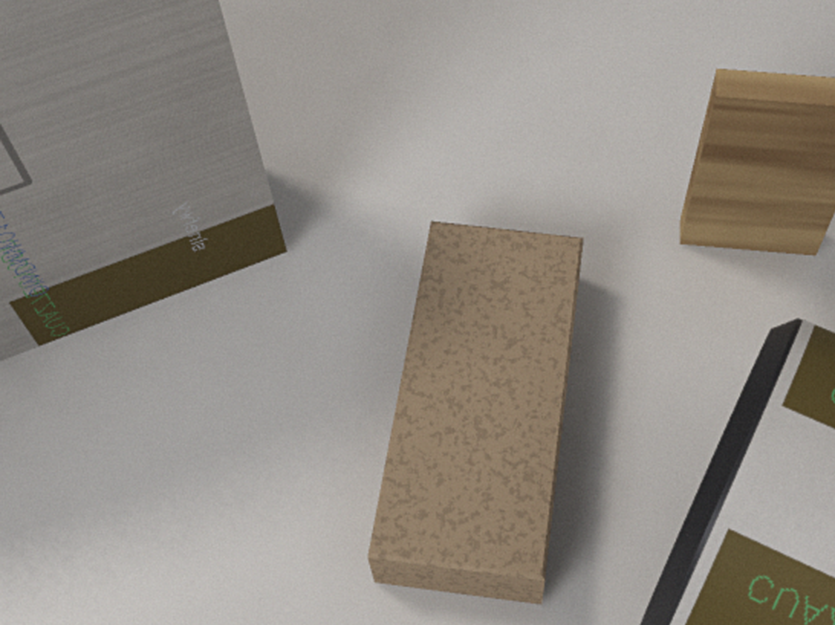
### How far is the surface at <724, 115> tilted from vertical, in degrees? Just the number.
0

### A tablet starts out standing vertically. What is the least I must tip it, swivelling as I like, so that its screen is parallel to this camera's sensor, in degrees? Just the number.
61

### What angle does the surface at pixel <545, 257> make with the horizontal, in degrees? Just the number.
0

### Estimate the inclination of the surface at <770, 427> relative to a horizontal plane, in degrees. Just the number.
5

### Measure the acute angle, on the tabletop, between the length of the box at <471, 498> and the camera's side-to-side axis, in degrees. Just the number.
81

